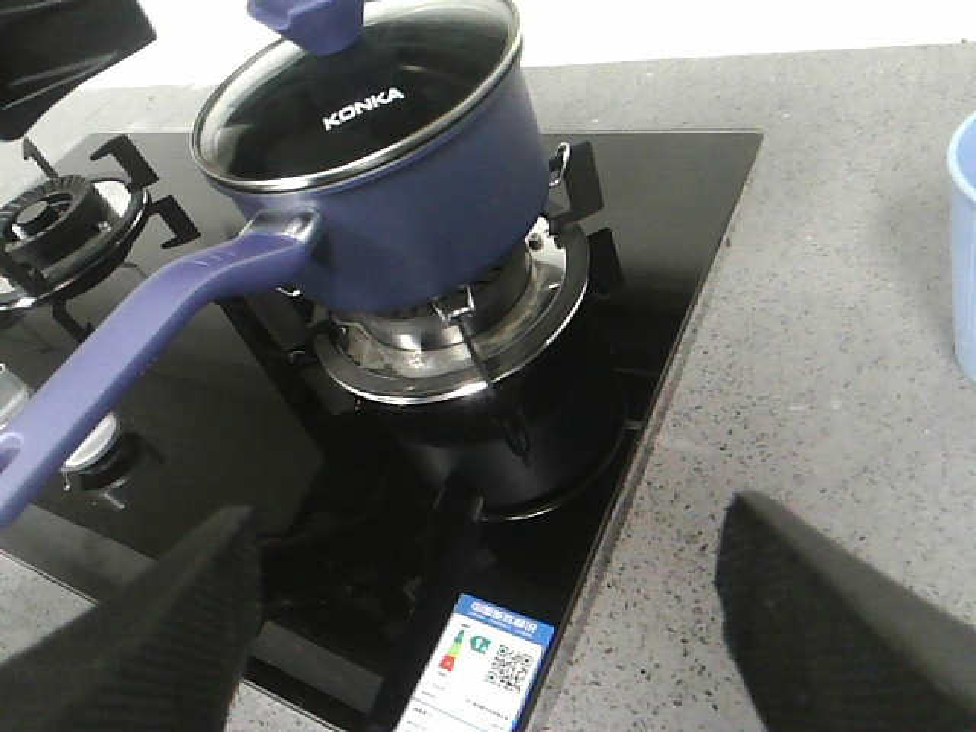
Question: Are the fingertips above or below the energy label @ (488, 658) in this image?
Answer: above

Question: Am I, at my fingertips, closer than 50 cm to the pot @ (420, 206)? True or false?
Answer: true

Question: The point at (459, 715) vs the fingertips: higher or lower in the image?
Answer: lower

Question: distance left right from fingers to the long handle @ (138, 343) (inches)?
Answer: 4.5 in left

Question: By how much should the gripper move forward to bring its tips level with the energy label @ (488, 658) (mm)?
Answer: 142 mm

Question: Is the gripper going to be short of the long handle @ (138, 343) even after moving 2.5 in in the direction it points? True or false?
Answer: true

